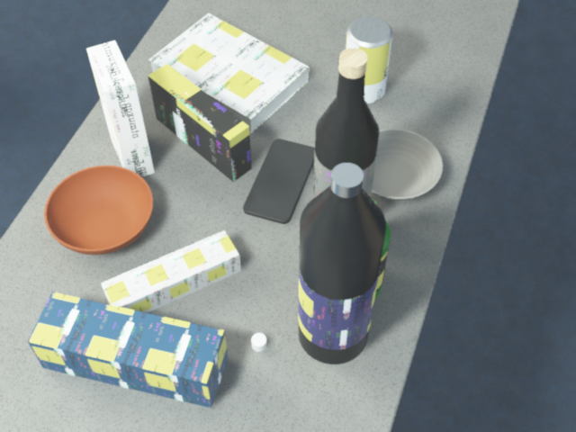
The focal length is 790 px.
Compare the cap at pixel [258, 342] with the book at pixel [234, 69]: which one is closer to the camera?
the cap
Estimate the camera's range to the point at [32, 180].
203.9 centimetres
Report the depth value at the bowl at pixel [405, 165].
114.8 centimetres
Which lies at a shorter distance from the camera: the point at [94, 322] or the can at pixel [377, 52]?
the point at [94, 322]
How far apart are the point at [214, 18] and the book at pixel [234, 69] in real space, point to point?
12.7 centimetres
At what distance from the camera does the point at [214, 18] appear?
130.0 centimetres
